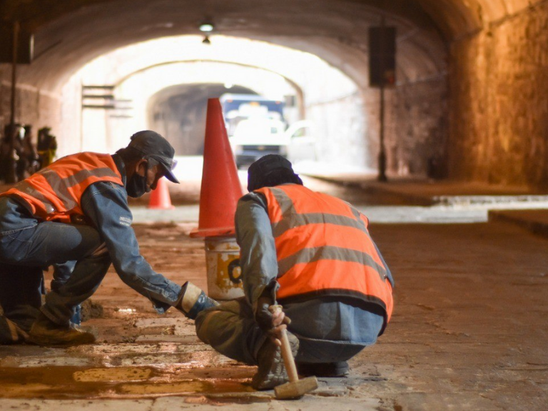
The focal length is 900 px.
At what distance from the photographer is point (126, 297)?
583 centimetres

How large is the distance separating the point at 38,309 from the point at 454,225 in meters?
7.09

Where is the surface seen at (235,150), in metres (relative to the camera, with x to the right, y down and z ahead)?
(-1.40, -1.97, 32.46)

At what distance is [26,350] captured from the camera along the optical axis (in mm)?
4269

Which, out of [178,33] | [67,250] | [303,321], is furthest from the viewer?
[178,33]

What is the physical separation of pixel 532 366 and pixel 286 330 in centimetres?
131

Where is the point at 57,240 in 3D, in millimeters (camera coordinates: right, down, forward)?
(-1006, 161, 4166)

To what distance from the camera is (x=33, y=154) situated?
60.1 ft

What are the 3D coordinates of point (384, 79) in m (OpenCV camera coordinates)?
(2.46, -2.79, 19.95)

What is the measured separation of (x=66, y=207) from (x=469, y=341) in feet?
6.96

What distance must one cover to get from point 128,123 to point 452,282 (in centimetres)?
3379

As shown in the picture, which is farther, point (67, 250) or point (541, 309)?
point (541, 309)

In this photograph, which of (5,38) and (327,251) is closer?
(327,251)

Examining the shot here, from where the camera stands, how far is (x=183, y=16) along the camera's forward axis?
2265 cm

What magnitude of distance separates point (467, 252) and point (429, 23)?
12109mm

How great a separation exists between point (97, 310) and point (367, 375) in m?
1.89

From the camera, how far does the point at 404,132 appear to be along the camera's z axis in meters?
23.2

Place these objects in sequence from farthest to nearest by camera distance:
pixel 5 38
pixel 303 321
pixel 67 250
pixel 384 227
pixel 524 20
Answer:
pixel 5 38, pixel 524 20, pixel 384 227, pixel 67 250, pixel 303 321

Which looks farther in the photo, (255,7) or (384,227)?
(255,7)

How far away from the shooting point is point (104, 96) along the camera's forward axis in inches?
1164

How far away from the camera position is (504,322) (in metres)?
5.10

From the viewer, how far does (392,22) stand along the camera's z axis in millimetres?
20811

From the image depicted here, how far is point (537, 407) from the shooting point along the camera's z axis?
11.3 ft
